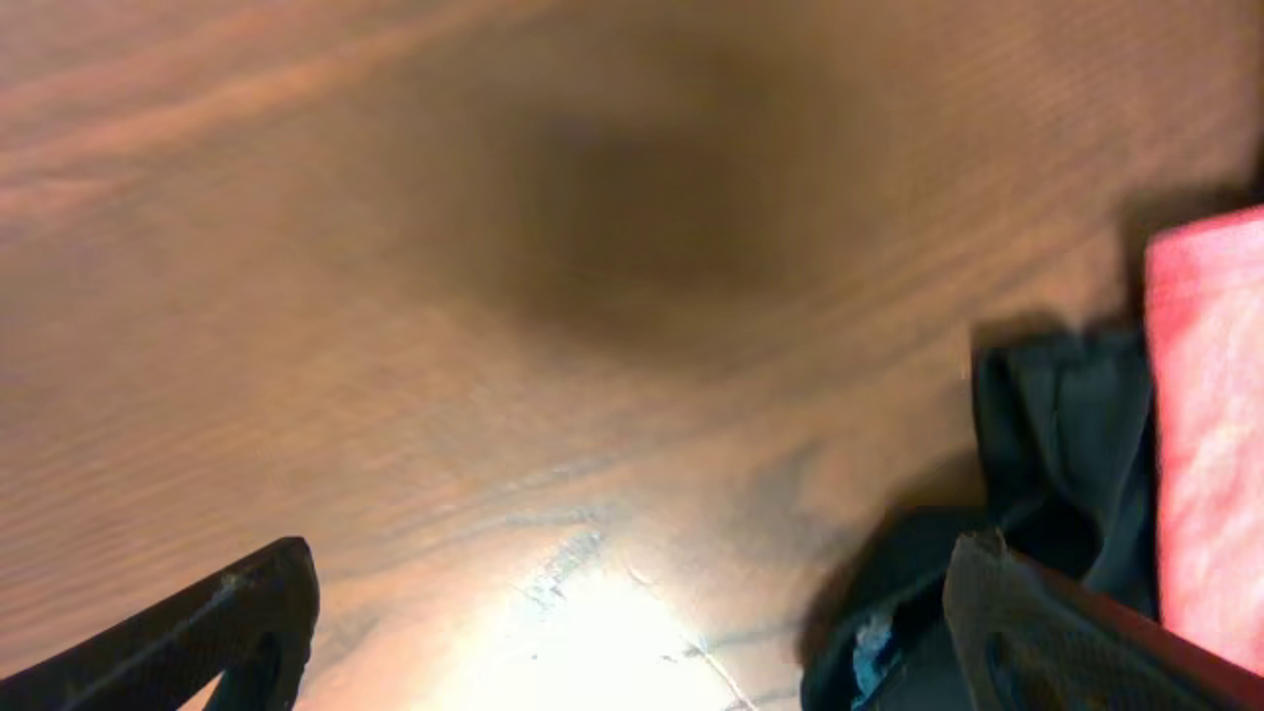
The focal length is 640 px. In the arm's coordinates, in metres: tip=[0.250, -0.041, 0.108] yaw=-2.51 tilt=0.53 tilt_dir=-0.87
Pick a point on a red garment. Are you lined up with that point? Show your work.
Red garment: at (1205, 259)
Where the gripper would land: (641, 494)
Gap right in the image: about 0.180 m
Gap up in the image: about 0.077 m
Image right, in the arm's axes = (cos(yaw), sin(yaw)) = (cos(-2.51), sin(-2.51)) = (-0.807, -0.590)
Image up, in the arm's axes = (-sin(yaw), cos(yaw)) = (0.590, -0.807)
Move = gap right * image right + gap up * image up = 0.180 * (-0.807, -0.590) + 0.077 * (0.590, -0.807) = (-0.100, -0.168) m
Goal = tip + move = (0.250, -0.041) + (-0.100, -0.168) = (0.150, -0.209) m
Distance to move = sqrt((-0.100)^2 + (-0.168)^2) = 0.196 m
Lined up (within 0.02 m)? 0.196 >= 0.02, so no
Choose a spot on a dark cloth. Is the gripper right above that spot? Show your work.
Dark cloth: at (1063, 386)
Where the gripper would land: (641, 494)
Gap right in the image: about 0.138 m
Gap up in the image: about 0.036 m
Image right, in the arm's axes = (cos(yaw), sin(yaw)) = (cos(-2.51), sin(-2.51)) = (-0.807, -0.590)
Image up, in the arm's axes = (-sin(yaw), cos(yaw)) = (0.590, -0.807)
Move = gap right * image right + gap up * image up = 0.138 * (-0.807, -0.590) + 0.036 * (0.590, -0.807) = (-0.090, -0.110) m
Goal = tip + move = (0.250, -0.041) + (-0.090, -0.110) = (0.160, -0.151) m
Distance to move = sqrt((-0.090)^2 + (-0.110)^2) = 0.142 m
Lined up (within 0.02 m)? 0.142 >= 0.02, so no
